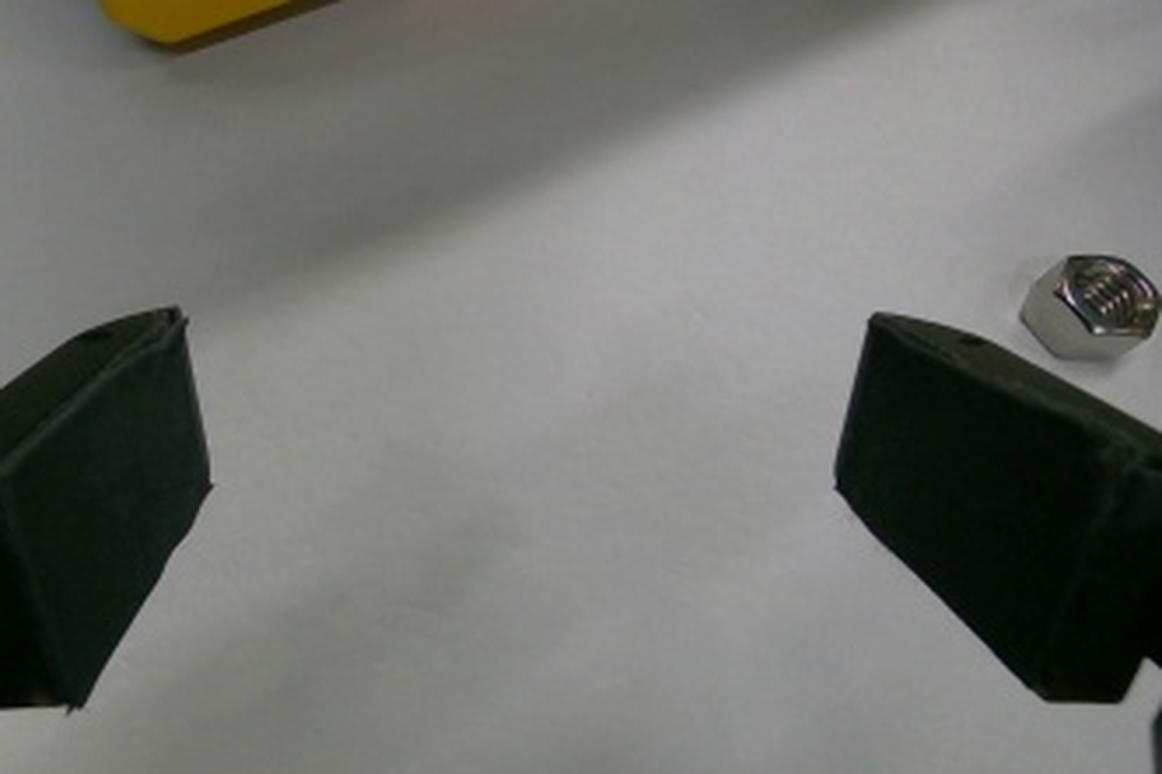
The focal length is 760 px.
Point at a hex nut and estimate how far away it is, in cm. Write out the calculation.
Position in the image: (1090, 313)
Endpoints: (1054, 270), (1133, 349)
Apparent size = √((1133 − 1054)² + (349 − 270)²) = 112 px
Real size ≈ 2.3 cm
Depth = focal length × real size ÷ apparent size = 760 × 2.3 ÷ 112 = 15.6 cm
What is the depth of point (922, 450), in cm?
8.1
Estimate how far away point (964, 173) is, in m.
0.194
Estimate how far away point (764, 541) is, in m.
0.151
